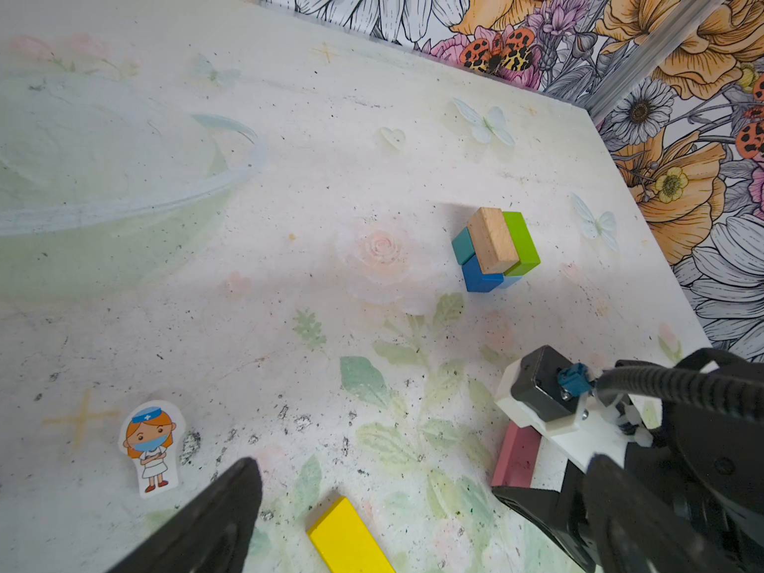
**distance gripper fingertips→the green brick at pixel (520, 242) (centimeters)? Round it. Format: JSON**
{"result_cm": 30}

**Are my fingertips within 50 cm of the pink brick at pixel (515, 457)? Format: JSON**
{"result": true}

